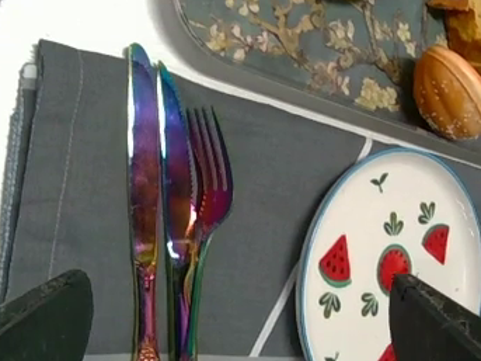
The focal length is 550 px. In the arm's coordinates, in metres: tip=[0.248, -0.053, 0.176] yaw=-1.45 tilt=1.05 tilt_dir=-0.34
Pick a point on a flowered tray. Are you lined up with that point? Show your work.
Flowered tray: pixel (250, 7)
Going straight down, the gripper lands at: (56, 258)
Gap right in the picture ~ 0.117 m
Gap up in the picture ~ 0.152 m
Picture right, in the arm's axes = (cos(yaw), sin(yaw)) = (cos(-1.45), sin(-1.45)) = (0.121, -0.993)
Picture up, in the arm's axes = (-sin(yaw), cos(yaw)) = (0.993, 0.121)
Move = gap right * picture right + gap up * picture up = 0.117 * (0.121, -0.993) + 0.152 * (0.993, 0.121) = (0.165, -0.098) m
New position = tip + move = (0.248, -0.053) + (0.165, -0.098) = (0.413, -0.151) m
Length of the move = sqrt(0.165**2 + (-0.098)**2) = 0.192 m
Lined up (within 0.02 m)? 0.192 >= 0.02, so no
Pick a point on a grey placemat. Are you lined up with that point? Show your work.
Grey placemat: pixel (66, 221)
Going straight down, the gripper lands at: (56, 258)
Gap right in the picture ~ 0.005 m
Gap up in the picture ~ 0.019 m
Picture right, in the arm's axes = (cos(yaw), sin(yaw)) = (cos(-1.45), sin(-1.45)) = (0.121, -0.993)
Picture up, in the arm's axes = (-sin(yaw), cos(yaw)) = (0.993, 0.121)
Move = gap right * picture right + gap up * picture up = 0.005 * (0.121, -0.993) + 0.019 * (0.993, 0.121) = (0.019, -0.003) m
New position = tip + move = (0.248, -0.053) + (0.019, -0.003) = (0.267, -0.056) m
Length of the move = sqrt(0.019**2 + (-0.003)**2) = 0.019 m
Lined up (within 0.02 m)? 0.019 < 0.02, so yes
